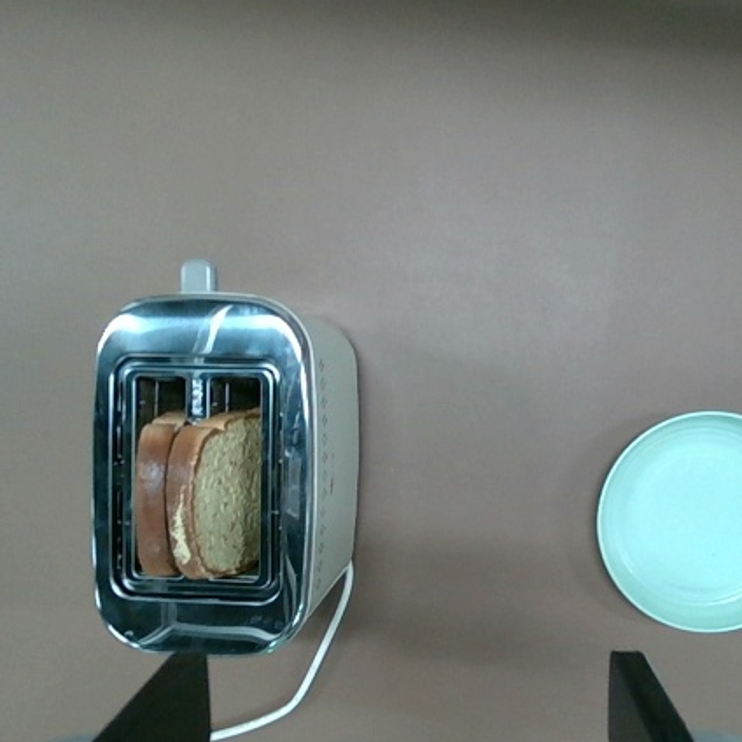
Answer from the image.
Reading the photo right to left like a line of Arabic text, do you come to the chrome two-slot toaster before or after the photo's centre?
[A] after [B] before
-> [A]
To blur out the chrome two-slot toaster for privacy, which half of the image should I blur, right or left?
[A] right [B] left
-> [B]
